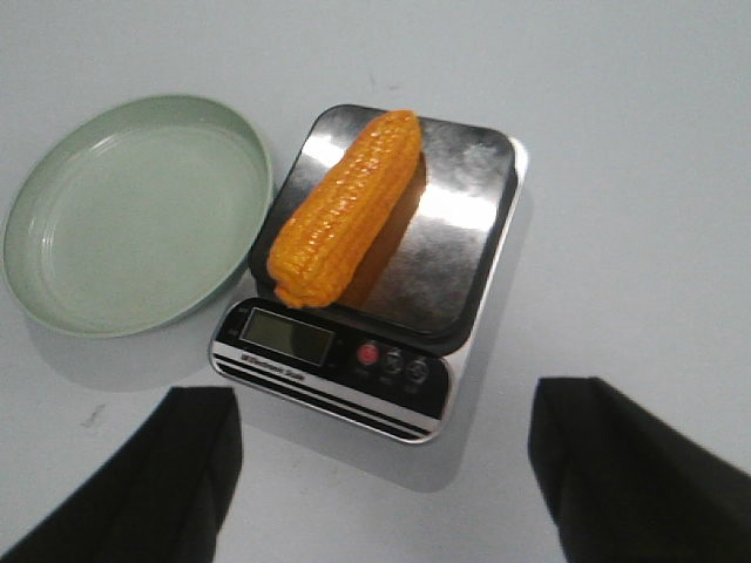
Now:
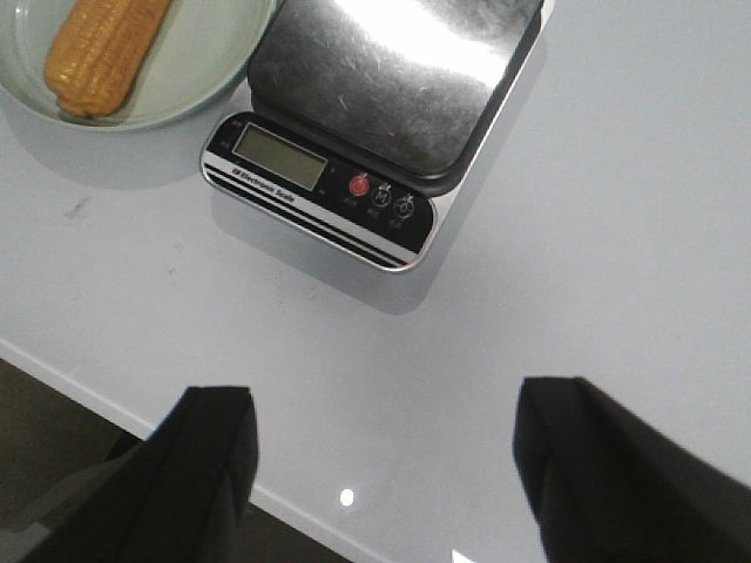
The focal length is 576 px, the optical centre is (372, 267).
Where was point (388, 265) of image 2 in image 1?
[411, 437]
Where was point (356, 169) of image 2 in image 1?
[362, 337]
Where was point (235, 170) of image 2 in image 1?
[243, 356]
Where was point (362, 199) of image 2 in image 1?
[372, 368]
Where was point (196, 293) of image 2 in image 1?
hidden
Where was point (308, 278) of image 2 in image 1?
[328, 460]
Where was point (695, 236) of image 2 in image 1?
[735, 358]
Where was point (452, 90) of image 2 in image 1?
[444, 249]
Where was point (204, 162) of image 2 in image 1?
[214, 353]
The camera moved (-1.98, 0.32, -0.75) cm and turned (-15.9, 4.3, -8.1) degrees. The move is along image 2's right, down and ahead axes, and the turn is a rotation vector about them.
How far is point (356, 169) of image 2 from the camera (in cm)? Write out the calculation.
In image 1: (362, 337)
Lens distortion: small
Corrected for the turn = (362, 337) rotated by (15.9, -4.3, 8.1) degrees = (320, 171)
Disparity in x = 320 - 356 = -36 px
Pixels from centre = 320 - 372 = -52 px
Depth = (focal length * move right - pixels from centre * move ahead) / disparity = (576 * (-1.98) - (-52) * (-0.75)) / (-36) = (-1140.48 - 39) / (-36) = -1179.48 / (-36) = 32.8 cm
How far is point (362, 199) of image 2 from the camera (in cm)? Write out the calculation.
In image 1: (372, 368)
Lens distortion: small
Corrected for the turn = (372, 368) rotated by (15.9, -4.3, 8.1) degrees = (326, 203)
Disparity in x = 326 - 362 = -36 px
Pixels from centre = 326 - 372 = -46 px
Depth = (focal length * move right - pixels from centre * move ahead) / disparity = (576 * (-1.98) - (-46) * (-0.75)) / (-36) = (-1140.48 - 34.5) / (-36) = -1174.98 / (-36) = 32.6 cm
